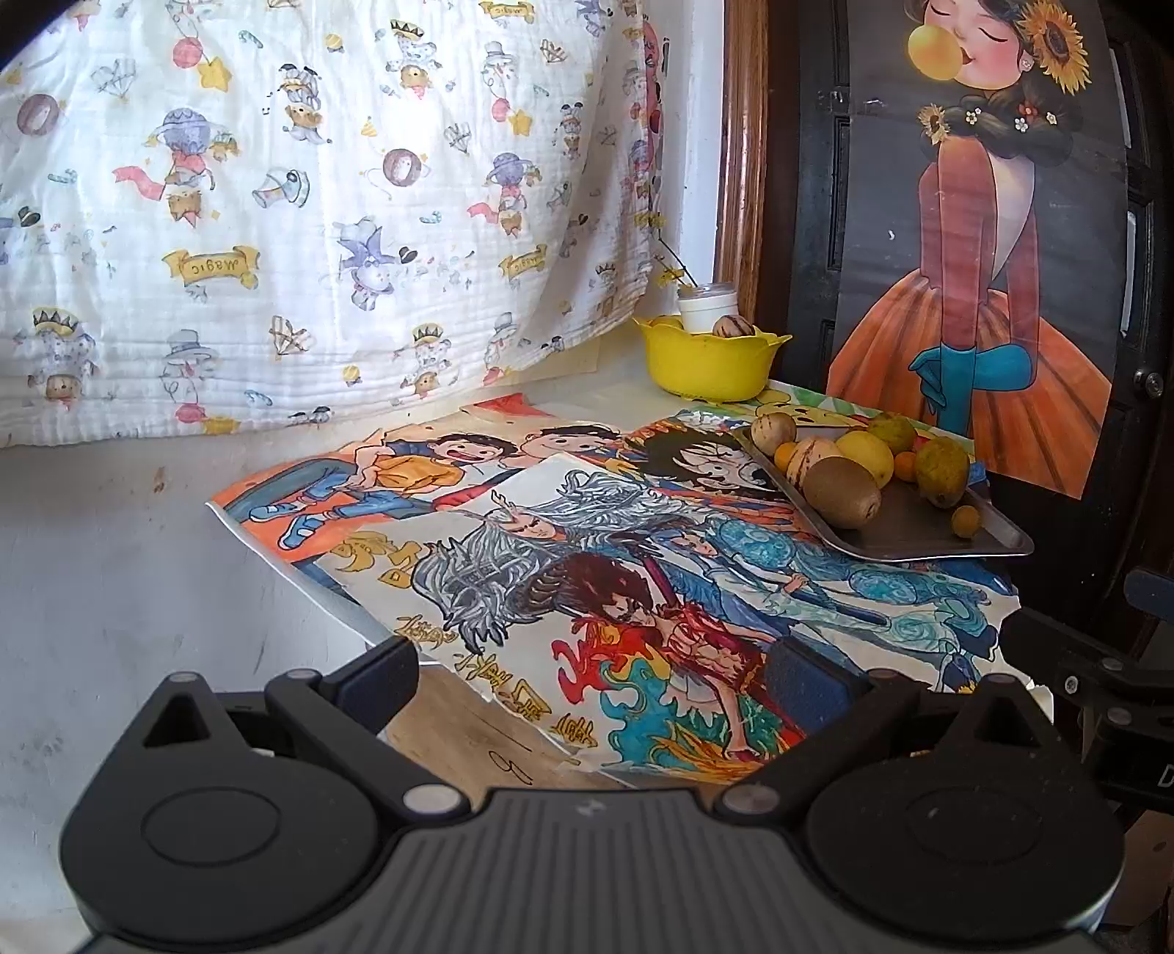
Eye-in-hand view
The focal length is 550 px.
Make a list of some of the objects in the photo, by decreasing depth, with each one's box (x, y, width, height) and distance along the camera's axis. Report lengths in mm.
yellow plastic basket: [635, 316, 157, 86]; 655 mm
white jar: [677, 283, 61, 51]; 655 mm
yellow fruit: [750, 412, 47, 44]; 501 mm
yellow fruit: [867, 412, 49, 43]; 481 mm
yellow fruit: [894, 451, 22, 32]; 458 mm
yellow fruit: [836, 431, 58, 57]; 423 mm
yellow fruit: [785, 437, 57, 53]; 412 mm
yellow fruit: [915, 437, 54, 72]; 395 mm
metal tray: [732, 427, 302, 136]; 378 mm
brown kiwi fruit: [803, 457, 78, 73]; 355 mm
yellow fruit: [951, 505, 31, 35]; 354 mm
colorful anime poster: [211, 394, 409, 198]; 319 mm
colorful anime poster: [319, 454, 699, 328]; 242 mm

